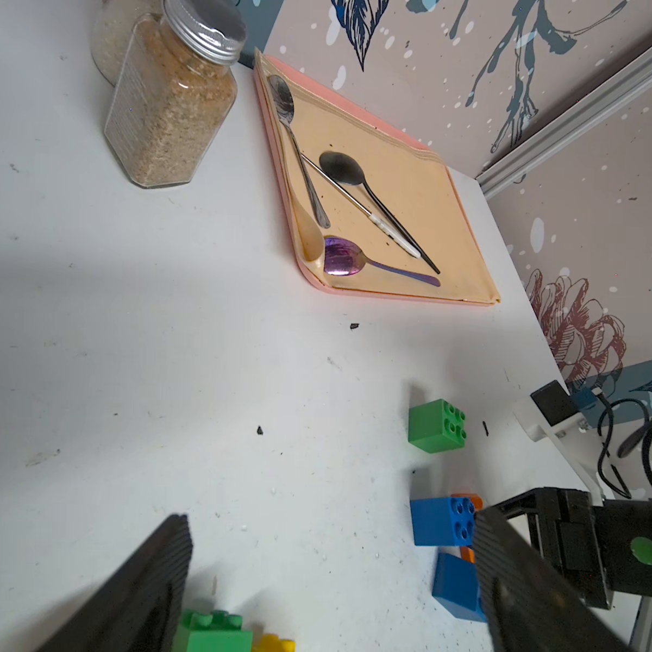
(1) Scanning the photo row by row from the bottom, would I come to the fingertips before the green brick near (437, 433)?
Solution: Yes.
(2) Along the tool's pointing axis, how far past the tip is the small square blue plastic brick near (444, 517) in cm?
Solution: Close to 12.8 centimetres.
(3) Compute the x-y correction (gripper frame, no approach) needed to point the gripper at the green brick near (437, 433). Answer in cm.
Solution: Move 9.4 centimetres right and 13.8 centimetres down.
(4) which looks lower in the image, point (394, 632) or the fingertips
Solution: Point (394, 632) is lower in the image.
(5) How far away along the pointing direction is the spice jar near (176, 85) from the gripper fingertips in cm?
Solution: About 17.1 centimetres along the axis.
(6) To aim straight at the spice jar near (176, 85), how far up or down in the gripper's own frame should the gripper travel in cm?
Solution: Nudge it 10.4 centimetres up.
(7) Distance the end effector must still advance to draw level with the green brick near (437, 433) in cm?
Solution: 17.9 centimetres more.
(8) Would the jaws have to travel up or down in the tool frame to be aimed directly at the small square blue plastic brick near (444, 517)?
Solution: You'd move down.
